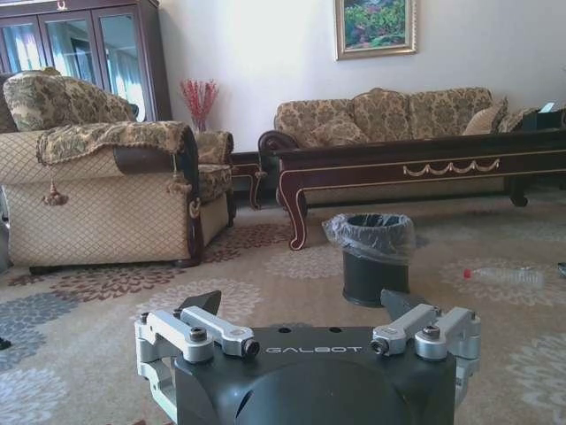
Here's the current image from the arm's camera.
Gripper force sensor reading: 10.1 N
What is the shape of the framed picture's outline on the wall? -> Rectangular
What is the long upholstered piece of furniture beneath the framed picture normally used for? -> It is normally used for seating several people.
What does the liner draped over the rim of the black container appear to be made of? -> Clear plastic
The spot at (540, 290) or the spot at (239, 61), which one's closer? Reply in plain English. -> Comparing how far the spot at (239, 61) and the spot at (540, 290) are from the camera, the nearer is the spot at (540, 290).
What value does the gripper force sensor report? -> The gripper force sensor reports 10.1 N.
